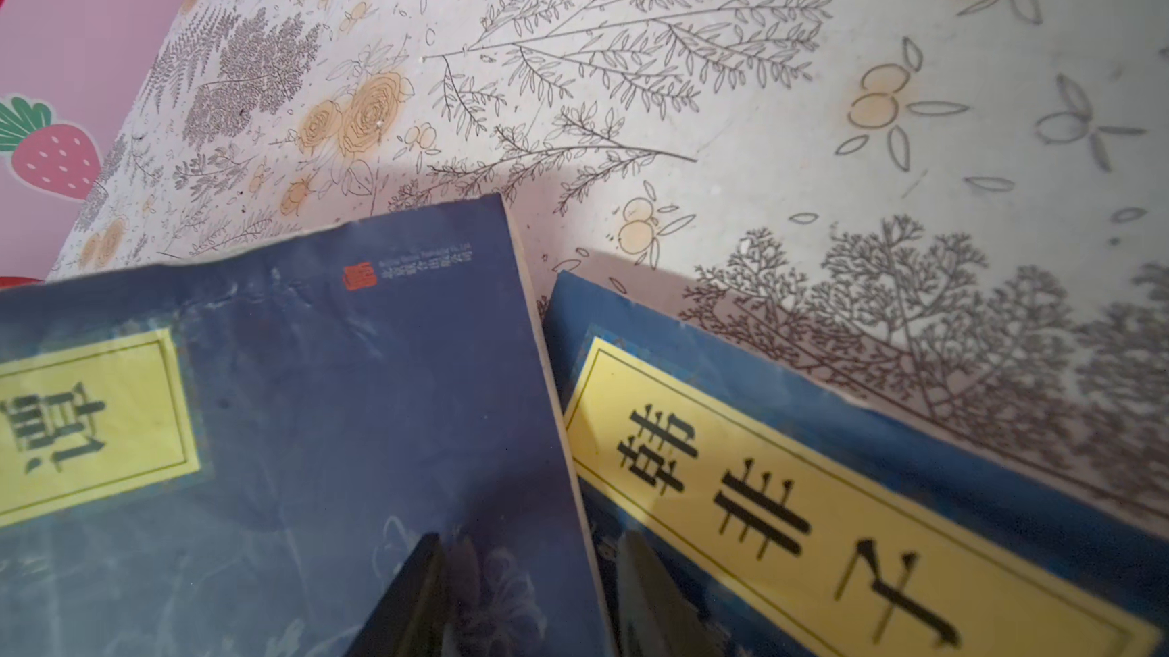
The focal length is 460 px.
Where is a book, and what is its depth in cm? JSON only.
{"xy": [185, 450], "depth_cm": 8.9}
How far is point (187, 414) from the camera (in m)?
0.090
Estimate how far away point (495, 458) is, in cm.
9.3
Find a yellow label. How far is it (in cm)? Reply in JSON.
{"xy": [955, 632], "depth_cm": 6.8}
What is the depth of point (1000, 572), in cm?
6.6
